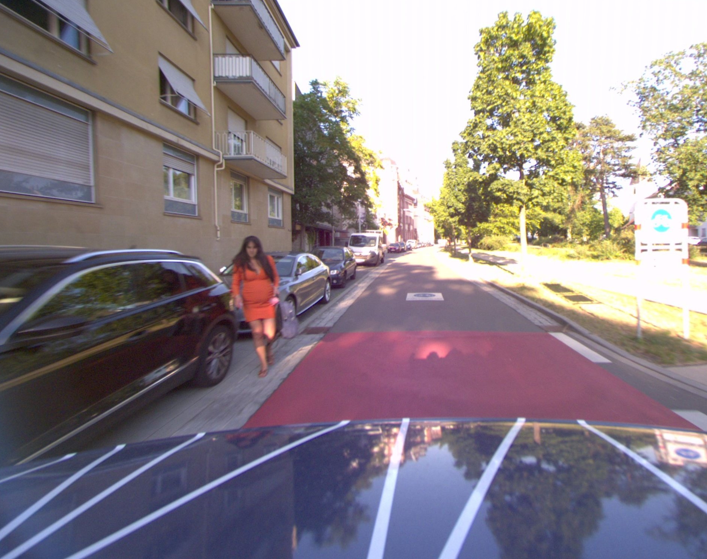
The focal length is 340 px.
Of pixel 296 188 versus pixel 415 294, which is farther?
pixel 296 188

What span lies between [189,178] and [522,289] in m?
11.5

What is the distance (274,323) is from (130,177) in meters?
7.73

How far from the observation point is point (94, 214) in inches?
339

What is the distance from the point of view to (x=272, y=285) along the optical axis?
15.3ft

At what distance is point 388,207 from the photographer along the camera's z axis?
7265 centimetres

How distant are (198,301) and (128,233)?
6816 mm

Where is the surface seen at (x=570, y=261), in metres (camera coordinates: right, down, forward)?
(13.15, -1.06, 18.72)

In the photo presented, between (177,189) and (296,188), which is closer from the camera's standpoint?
(177,189)

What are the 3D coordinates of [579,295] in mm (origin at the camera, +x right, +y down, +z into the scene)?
(6470, 470, 8895)

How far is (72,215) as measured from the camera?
8.12 m

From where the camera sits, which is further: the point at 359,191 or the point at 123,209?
the point at 359,191

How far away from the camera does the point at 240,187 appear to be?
1615 cm

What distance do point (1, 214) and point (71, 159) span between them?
6.46ft

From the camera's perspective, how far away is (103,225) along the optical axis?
8.87 meters

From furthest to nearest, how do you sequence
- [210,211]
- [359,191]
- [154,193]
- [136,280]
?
[359,191], [210,211], [154,193], [136,280]

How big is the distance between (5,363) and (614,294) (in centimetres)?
1116

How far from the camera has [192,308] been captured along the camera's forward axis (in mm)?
4045

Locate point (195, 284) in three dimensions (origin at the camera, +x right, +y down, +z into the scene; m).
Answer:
(-1.73, 0.03, 4.20)

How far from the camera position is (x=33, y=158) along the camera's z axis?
7452 millimetres

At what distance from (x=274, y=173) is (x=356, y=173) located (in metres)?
10.8

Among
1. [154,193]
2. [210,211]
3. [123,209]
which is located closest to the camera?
[123,209]

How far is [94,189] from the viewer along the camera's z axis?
28.2 feet
